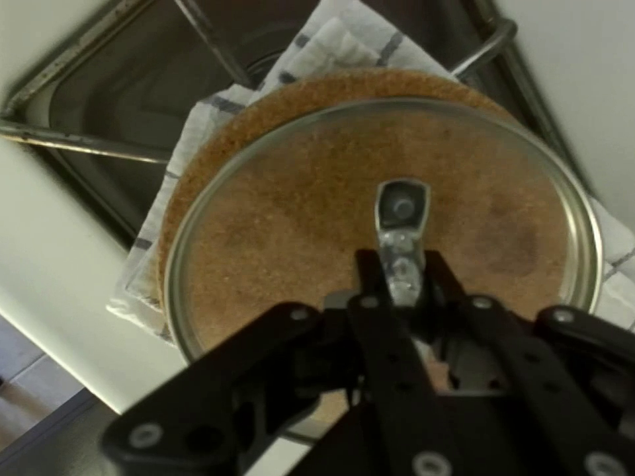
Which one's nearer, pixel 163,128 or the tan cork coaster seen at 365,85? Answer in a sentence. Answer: The tan cork coaster seen at 365,85 sits closer.
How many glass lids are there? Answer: There is one glass lid.
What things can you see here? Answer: I can see a glass lid with a handle, a round cork mat, a checked cloth, part of a stovetop with metal grates, and a black gripper.
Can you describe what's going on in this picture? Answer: A black gripper reaches in from the bottom toward the handle of a clear glass lid. The lid lies over a round cork mat, with a white cloth with dark stripes beneath it. They rest on a white stove with metal grates, and a bit of tiled floor shows at the lower left.
